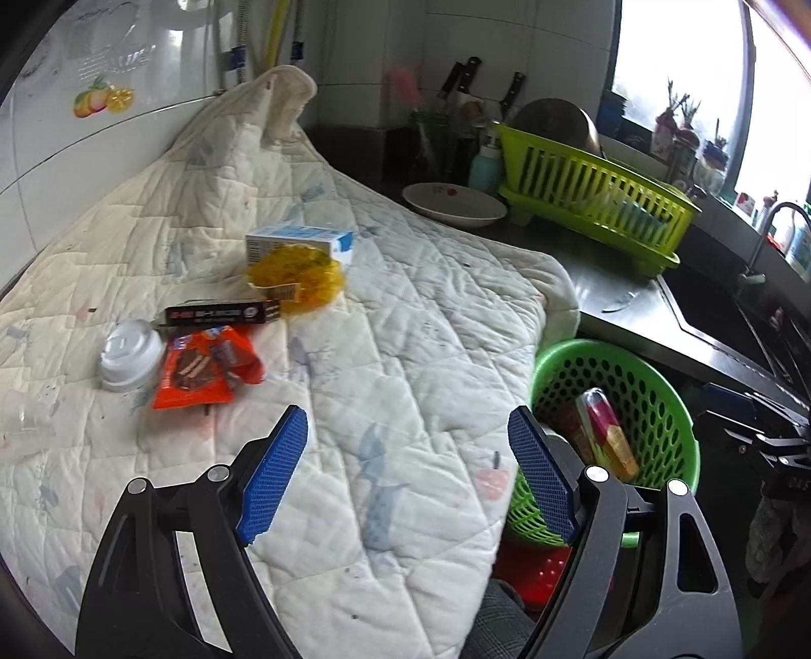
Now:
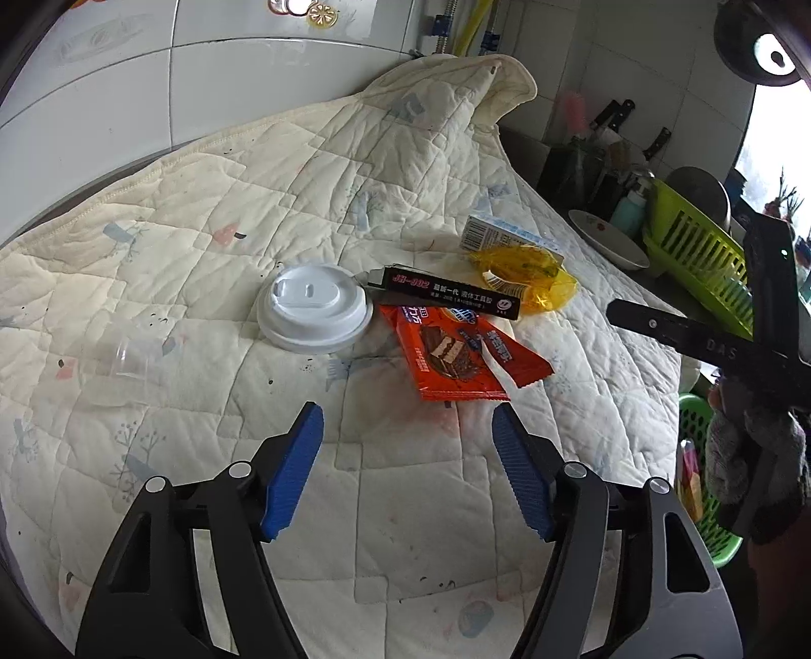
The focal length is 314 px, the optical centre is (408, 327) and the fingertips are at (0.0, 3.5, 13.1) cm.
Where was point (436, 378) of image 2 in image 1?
[172, 392]
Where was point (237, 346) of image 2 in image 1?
[88, 396]
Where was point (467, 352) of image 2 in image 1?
[210, 365]
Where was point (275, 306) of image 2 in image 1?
[102, 361]
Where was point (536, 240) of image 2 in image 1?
[312, 236]
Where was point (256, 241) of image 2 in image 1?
[104, 310]
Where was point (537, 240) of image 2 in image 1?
[313, 235]
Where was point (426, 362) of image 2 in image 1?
[170, 381]
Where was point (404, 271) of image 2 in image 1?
[177, 308]
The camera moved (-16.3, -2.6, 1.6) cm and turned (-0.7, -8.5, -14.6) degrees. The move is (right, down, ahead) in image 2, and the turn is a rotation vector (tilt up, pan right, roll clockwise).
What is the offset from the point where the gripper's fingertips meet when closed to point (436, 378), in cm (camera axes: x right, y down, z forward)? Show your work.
Same point in image 1: (172, 392)
Lens distortion: too large to triangulate
Depth ≈ 18.1 cm
Right of the camera = (x − centre x) × depth / focal length = (436 − 408) × 18.1 / 314 = 1.6 cm
Down from the camera = (y − centre y) × depth / focal length = (378 − 327) × 18.1 / 314 = 2.9 cm
Offset = (right, down, depth) − fingertips = (1.6, 2.9, 18.1) − (0.0, 3.5, 13.1) = (1.6, -0.6, 5.0) cm
Between the fingers? no
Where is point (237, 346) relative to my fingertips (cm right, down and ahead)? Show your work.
Same point in image 1: (88, 396)
Lens distortion: too large to triangulate
Depth ≈ 20.2 cm
Right of the camera ≈ -12.3 cm
Down from the camera ≈ 1.4 cm
Offset = (right, down, depth) − fingertips = (-12.3, 1.4, 20.2) − (0.0, 3.5, 13.1) = (-12.3, -2.1, 7.1) cm
Between the fingers? no
